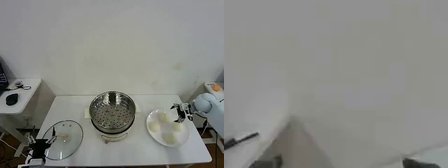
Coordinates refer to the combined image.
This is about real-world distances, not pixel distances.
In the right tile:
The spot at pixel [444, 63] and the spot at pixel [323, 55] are 10.2 inches apart.
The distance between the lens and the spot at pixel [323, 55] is 27.0 inches.
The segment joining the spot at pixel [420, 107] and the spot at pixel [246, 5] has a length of 17.7 inches.
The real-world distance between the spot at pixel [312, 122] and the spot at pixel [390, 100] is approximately 7.4 inches.
